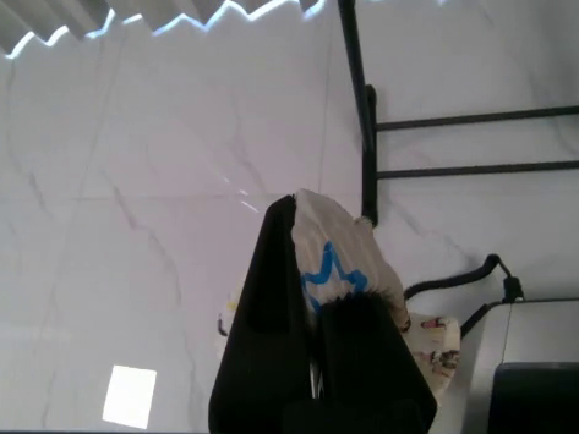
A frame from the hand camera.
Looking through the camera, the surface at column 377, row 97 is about 1.076 m away.
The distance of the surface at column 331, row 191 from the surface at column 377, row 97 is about 0.297 m.
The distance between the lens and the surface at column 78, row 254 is 1.087 m.
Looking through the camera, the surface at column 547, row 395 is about 0.573 m away.
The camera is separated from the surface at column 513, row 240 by 0.891 m.
